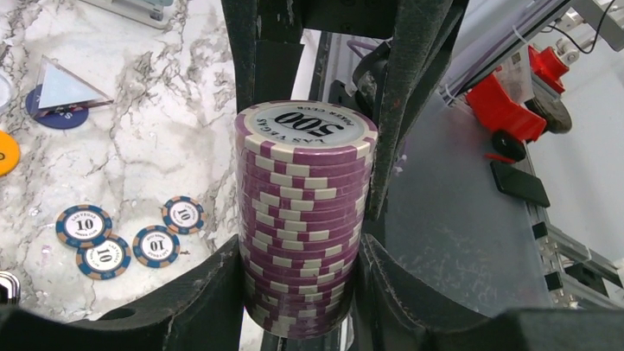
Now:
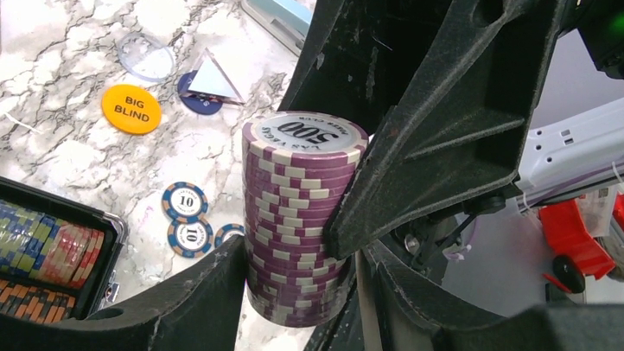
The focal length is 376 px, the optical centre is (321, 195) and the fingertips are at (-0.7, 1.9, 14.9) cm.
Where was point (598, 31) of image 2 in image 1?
out of view
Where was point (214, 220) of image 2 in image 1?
[125, 230]
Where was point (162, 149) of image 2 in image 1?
[35, 182]
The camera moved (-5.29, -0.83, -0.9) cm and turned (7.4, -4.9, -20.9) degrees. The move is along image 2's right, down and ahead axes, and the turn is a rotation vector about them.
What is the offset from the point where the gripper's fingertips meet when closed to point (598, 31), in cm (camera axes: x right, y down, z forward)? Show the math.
Match in image 1: out of view, so can't triangulate
Estimated depth ≈ 19.7 cm
Right of the camera ≈ 14.7 cm
Down from the camera ≈ -8.7 cm
From the fingertips = (right, down, depth) − fingertips = (14.7, -8.7, 19.7) − (-0.7, 1.9, 14.9) = (15.4, -10.6, 4.8) cm
Is that point where the fingertips would close? no
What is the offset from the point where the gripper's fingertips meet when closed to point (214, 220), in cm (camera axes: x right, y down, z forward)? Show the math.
Match in image 1: (125, 230)
Lens distortion: small
Without the rotation = (125, 230) rotated by (-7.4, 4.9, 20.9) degrees = (154, 211)
Disparity in x = 154 − 214 = -60 px
Pixels from centre = 154 − 321 = -167 px
Depth = (focal length × move right − pixels from centre × move ahead) ÷ disparity = (376 × (-5.29) − (-167) × (-0.9)) ÷ (-60) = (-1989.04 − 150.3) ÷ (-60) = -2139.34 ÷ (-60) = 35.7 cm
Right of the camera = (x − centre x) × depth ÷ focal length = (214 − 321) × 35.7 ÷ 376 = -10.2 cm
Down from the camera = (y − centre y) × depth ÷ focal length = (220 − 195) × 35.7 ÷ 376 = 2.4 cm
From the fingertips = (right, down, depth) − fingertips = (-10.2, 2.4, 35.7) − (-0.7, 1.9, 14.9) = (-9.5, 0.5, 20.8) cm
Is that point where the fingertips would close? no
